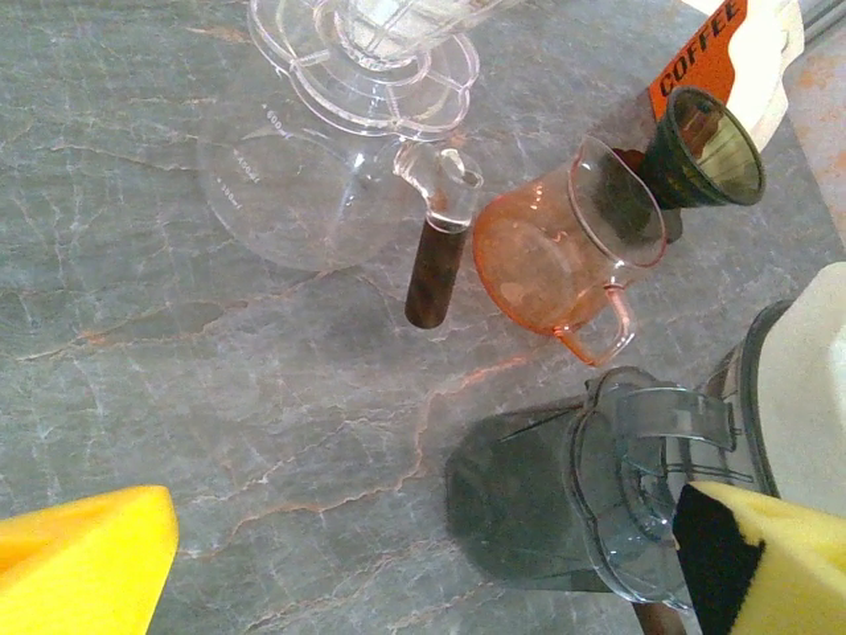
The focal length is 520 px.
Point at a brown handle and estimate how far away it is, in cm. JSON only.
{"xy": [436, 271], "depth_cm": 24.3}
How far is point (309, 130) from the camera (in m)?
0.23
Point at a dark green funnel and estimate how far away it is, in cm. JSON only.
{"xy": [714, 146], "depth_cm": 42.8}
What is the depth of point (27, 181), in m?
0.24
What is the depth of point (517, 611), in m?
0.27
